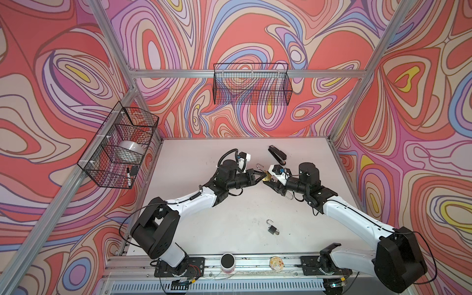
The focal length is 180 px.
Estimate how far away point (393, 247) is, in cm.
40.9
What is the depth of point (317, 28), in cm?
81.0
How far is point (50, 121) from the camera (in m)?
0.53
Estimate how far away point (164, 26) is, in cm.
79.0
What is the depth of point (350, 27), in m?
0.80
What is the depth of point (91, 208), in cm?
68.8
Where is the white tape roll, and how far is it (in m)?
(130, 151), 0.707 m
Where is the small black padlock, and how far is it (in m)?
(272, 229), 0.839 m
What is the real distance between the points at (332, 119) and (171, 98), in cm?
102.8
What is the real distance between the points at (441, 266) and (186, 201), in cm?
85.6
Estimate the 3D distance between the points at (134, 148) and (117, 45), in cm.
48.1
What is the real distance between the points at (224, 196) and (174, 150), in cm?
81.4
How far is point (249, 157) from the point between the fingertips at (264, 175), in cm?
10.4
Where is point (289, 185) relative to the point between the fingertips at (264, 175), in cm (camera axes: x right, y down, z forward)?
8.6, 3.0, -8.9
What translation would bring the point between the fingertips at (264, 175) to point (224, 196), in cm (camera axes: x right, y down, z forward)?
-16.6, 6.4, -13.6
